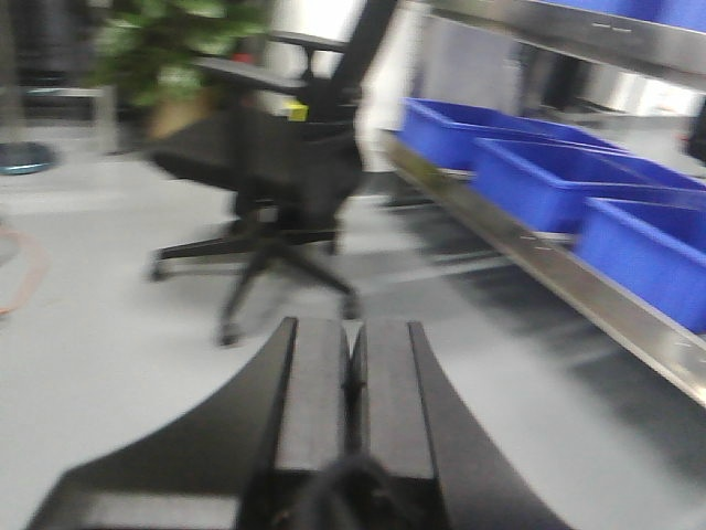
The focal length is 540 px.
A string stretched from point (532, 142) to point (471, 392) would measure 0.90m.
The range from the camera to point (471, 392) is 1.40m.
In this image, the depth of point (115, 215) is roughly 2.03m.
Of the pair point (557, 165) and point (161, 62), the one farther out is point (161, 62).
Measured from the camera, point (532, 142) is 1.85m away.
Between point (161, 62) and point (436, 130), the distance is 1.46m.
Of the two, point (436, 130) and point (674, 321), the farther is point (436, 130).
